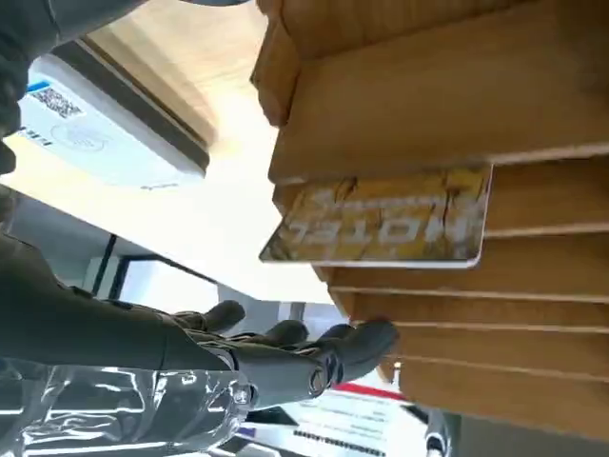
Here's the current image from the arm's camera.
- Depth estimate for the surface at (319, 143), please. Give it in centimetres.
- 13.4 cm.
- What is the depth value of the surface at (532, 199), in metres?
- 0.122 m.
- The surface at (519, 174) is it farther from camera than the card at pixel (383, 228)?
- Yes.
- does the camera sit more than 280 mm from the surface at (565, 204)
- No.
